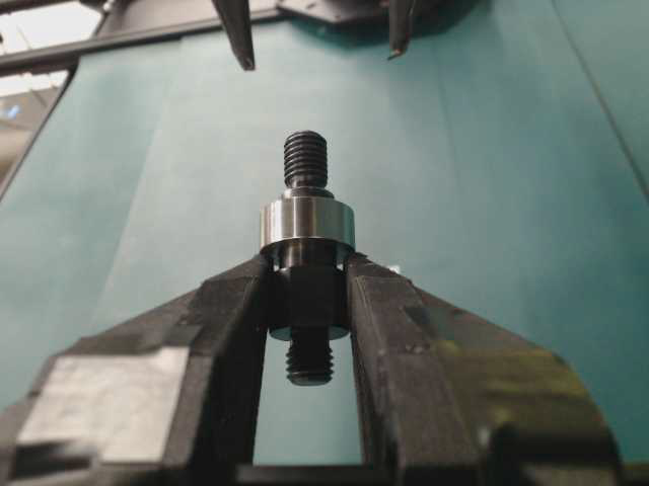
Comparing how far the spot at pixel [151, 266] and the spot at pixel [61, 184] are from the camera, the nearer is the spot at pixel [151, 266].
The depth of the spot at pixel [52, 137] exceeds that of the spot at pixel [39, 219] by 0.08 m.
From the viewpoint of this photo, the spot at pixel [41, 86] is 0.71 m away.
